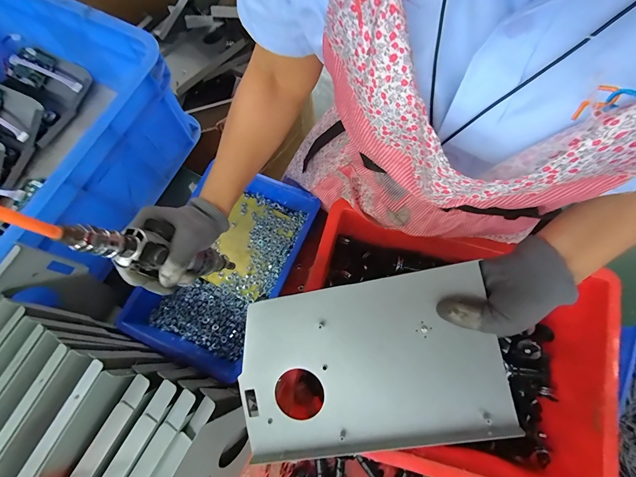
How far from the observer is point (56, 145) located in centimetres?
57.7

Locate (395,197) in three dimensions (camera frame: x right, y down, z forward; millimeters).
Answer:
(98, -51, 382)

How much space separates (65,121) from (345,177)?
0.56 metres

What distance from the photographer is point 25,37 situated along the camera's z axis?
59.1 cm

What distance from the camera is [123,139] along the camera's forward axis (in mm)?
450

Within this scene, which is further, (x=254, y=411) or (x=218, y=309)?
(x=218, y=309)

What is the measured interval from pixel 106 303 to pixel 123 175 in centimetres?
19.8

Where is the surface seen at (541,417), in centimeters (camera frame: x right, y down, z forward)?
(32.8, 26.2, 44.7)

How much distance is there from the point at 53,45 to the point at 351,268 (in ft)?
2.28

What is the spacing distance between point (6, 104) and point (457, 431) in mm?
861

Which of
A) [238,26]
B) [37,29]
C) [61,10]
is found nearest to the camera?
[61,10]

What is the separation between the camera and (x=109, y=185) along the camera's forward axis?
1.508 feet

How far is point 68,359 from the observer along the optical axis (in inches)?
12.37

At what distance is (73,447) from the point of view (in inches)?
12.33

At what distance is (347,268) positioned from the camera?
0.53 meters

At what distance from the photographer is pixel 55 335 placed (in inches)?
12.76

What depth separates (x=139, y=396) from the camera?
13.17 inches

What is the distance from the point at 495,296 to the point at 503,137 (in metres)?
0.18

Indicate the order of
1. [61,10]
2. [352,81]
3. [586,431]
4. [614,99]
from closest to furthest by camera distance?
1. [614,99]
2. [352,81]
3. [586,431]
4. [61,10]

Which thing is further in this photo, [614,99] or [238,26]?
[238,26]

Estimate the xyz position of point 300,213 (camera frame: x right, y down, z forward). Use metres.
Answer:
(-0.031, -0.044, 0.547)

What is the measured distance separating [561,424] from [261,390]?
0.41 meters
